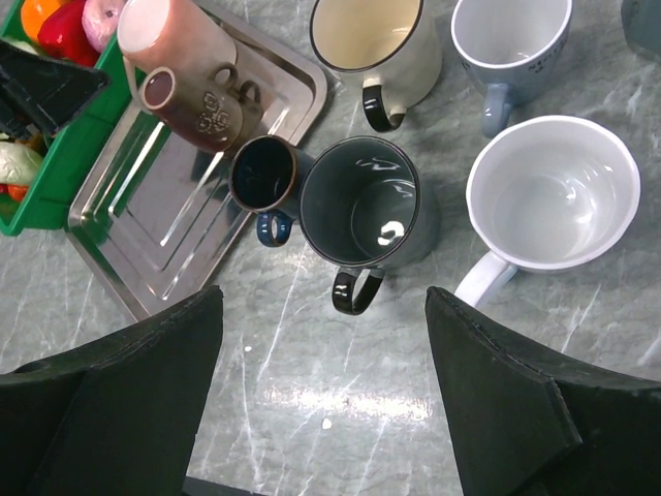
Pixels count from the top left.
> The dark mug at (270, 171): which way does the handle at (490, 274) have to move to get there, right or left?
left
> left or right: gripper position relative to the tray at (157, 219) in the image?
right
> The handle at (490, 274) is where the dark mug at (270, 171) needs to go. Does it have to move closer to the camera or farther from the camera?
closer
> Toward the dark mug at (270, 171), does the handle at (490, 274) need to move up or down in the image?
up
> Tell me whether the handle at (490, 274) has to head closer to the camera or farther from the camera to reach the tray at (157, 219).
farther
